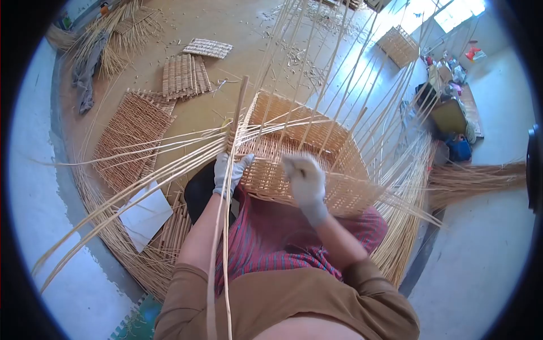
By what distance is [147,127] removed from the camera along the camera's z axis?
78.4 cm

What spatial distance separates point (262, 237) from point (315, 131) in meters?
0.65

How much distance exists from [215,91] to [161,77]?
17.25 inches

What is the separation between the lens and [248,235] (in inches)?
20.85

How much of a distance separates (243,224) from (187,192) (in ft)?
0.66

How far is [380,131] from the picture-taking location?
48.55 inches

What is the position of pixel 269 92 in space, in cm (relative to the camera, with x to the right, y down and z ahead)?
(-3.2, -38.1, 81.1)

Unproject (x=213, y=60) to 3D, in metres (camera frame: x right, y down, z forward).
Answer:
(-0.441, -0.756, 0.993)

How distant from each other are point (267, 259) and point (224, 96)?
0.93m

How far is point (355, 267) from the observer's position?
324 millimetres

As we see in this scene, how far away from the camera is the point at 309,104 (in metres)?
1.03

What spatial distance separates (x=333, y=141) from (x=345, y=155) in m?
0.13

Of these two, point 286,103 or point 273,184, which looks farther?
point 286,103

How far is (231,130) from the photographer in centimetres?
44.5

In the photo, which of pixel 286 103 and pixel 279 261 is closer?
pixel 279 261

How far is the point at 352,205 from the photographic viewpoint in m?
0.64

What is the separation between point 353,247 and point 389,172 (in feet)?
3.53

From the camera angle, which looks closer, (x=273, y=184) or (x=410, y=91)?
(x=273, y=184)

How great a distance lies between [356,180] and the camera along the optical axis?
0.56m

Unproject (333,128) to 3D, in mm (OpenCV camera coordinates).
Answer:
(335, -229, 950)

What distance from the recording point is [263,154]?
0.78 meters

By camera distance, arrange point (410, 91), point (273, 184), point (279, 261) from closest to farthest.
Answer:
1. point (279, 261)
2. point (273, 184)
3. point (410, 91)

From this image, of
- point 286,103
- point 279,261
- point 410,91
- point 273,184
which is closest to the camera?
point 279,261
